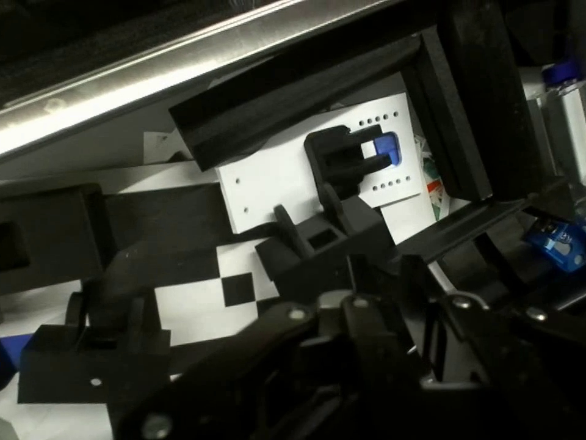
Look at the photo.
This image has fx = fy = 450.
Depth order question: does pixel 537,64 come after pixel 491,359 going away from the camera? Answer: Yes.
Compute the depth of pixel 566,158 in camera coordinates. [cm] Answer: 31.2 cm.
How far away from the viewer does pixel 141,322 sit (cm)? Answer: 26.8 cm.
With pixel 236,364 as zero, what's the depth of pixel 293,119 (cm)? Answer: 16.0 cm.
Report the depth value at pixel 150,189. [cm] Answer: 27.3 cm.
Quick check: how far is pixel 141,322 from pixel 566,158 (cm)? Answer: 30.6 cm.
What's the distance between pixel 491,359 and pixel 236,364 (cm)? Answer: 5.5 cm.
